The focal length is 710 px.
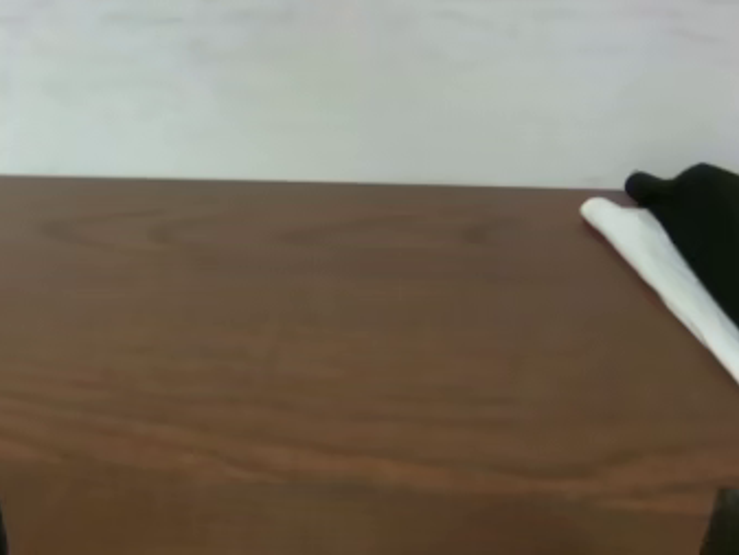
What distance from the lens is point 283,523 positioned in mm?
306

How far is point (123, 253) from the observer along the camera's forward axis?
52.3 cm

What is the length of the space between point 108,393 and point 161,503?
0.296 feet

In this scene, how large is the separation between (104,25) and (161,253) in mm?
207

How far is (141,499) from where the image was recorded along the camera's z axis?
1.044 ft

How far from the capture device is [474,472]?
0.330m

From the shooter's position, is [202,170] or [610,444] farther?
[202,170]

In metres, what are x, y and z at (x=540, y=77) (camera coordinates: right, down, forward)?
(0.133, -0.156, 0.560)

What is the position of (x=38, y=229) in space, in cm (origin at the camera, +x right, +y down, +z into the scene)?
(-26.3, -3.8, 55.8)

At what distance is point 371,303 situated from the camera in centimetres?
45.8

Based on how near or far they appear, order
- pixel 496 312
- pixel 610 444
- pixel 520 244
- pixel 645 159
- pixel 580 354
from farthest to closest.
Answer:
pixel 645 159
pixel 520 244
pixel 496 312
pixel 580 354
pixel 610 444

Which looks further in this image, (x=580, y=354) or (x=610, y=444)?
(x=580, y=354)

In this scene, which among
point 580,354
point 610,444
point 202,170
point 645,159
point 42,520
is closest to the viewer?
point 42,520

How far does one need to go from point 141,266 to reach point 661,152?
0.415m

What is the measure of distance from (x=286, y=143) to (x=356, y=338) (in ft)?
0.817

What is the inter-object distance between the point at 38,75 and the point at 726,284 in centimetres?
56.1

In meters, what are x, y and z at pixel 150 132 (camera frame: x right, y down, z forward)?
(-0.193, -0.127, 0.621)

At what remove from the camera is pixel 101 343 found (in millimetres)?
423

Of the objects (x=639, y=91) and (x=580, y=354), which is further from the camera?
(x=639, y=91)

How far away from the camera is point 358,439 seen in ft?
1.146

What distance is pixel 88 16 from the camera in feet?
1.891

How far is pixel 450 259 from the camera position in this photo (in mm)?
505

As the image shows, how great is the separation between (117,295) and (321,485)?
0.732 feet
